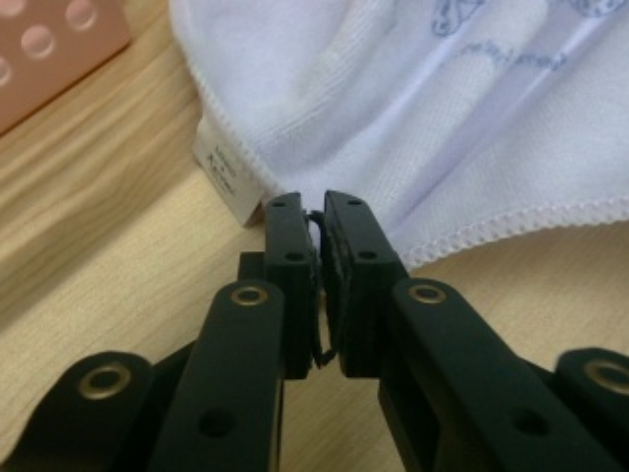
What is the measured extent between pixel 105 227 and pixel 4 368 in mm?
46

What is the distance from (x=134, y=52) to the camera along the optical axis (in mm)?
146

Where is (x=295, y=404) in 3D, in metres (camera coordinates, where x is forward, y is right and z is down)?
(0.111, -0.005, 0.044)

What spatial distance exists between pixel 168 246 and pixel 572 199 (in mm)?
113

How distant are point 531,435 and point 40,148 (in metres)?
0.149

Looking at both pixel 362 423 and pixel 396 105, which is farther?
pixel 396 105

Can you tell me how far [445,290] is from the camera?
0.252 feet

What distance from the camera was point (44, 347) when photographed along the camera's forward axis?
0.111 m

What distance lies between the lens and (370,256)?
0.279 ft

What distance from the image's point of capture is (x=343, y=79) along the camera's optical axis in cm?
12.6

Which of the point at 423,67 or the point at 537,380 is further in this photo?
the point at 423,67

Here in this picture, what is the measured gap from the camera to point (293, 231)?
0.092m

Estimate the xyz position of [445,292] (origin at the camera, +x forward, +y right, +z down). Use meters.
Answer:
(0.076, 0.023, 0.010)

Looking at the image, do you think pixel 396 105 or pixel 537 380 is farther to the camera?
pixel 396 105

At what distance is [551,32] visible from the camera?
15.0cm

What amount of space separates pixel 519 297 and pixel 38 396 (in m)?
0.134

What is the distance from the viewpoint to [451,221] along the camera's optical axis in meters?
0.118
